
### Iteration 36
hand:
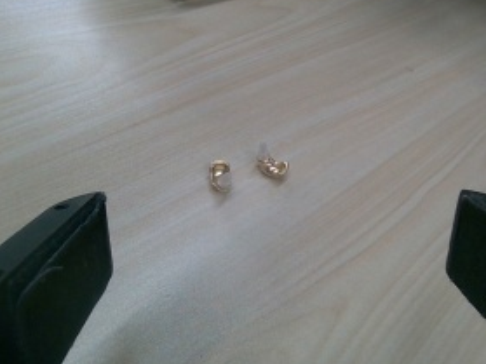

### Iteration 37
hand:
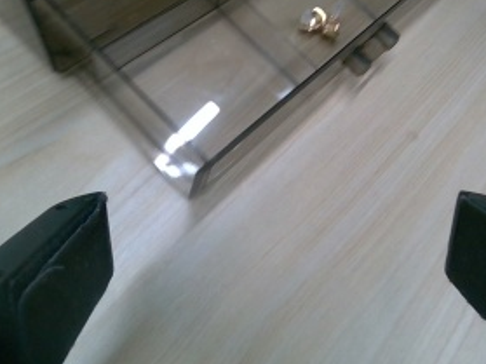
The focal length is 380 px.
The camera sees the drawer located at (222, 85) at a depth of 7.0 inches.
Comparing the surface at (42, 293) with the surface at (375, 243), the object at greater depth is the surface at (375, 243).
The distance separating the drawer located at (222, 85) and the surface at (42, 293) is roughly 5.3 inches.
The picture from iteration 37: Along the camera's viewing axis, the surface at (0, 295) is 2.2 inches out.
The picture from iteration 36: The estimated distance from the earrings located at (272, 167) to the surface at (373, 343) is 3.4 inches.
